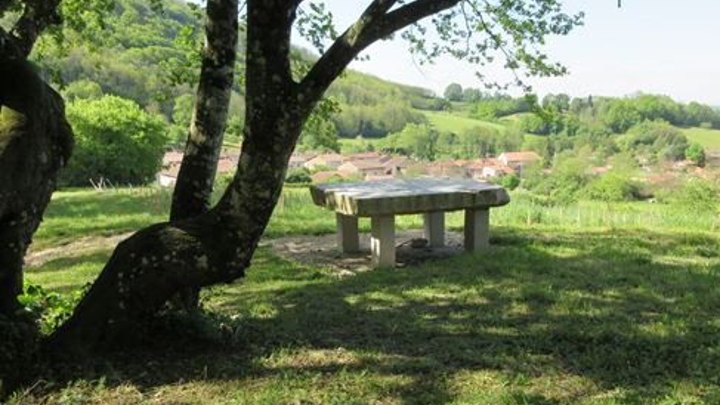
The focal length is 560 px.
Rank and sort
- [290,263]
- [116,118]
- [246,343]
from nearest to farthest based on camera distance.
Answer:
[246,343], [290,263], [116,118]

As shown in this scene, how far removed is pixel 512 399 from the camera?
300 centimetres

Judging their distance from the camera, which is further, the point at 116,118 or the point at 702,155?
the point at 702,155

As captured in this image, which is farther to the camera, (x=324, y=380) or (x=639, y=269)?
(x=639, y=269)

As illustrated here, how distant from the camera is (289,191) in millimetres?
16247

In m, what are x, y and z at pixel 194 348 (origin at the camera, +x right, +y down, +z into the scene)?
(-1.14, 1.01, 3.90)

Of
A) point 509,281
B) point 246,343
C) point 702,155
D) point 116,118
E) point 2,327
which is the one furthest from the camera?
point 702,155

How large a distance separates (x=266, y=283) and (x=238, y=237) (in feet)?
8.62

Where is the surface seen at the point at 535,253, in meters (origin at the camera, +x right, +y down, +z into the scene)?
(2.24, 0.65, 7.08)

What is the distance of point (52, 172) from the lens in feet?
12.5

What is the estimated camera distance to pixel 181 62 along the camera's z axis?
6.04m

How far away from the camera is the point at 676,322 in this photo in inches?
165

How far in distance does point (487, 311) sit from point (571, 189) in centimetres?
4512

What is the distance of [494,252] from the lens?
23.5 feet

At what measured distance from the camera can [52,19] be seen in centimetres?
480

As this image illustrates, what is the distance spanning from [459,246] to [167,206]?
347 inches

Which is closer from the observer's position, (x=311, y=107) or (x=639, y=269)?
(x=311, y=107)

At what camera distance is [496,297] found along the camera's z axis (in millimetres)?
5153

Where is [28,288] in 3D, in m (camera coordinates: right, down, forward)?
(-2.35, 0.61, 4.04)

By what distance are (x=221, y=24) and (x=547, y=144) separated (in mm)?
66770

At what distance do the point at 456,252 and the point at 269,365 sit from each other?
14.7ft

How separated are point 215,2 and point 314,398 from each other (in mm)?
2922

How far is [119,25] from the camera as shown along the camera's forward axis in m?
11.0
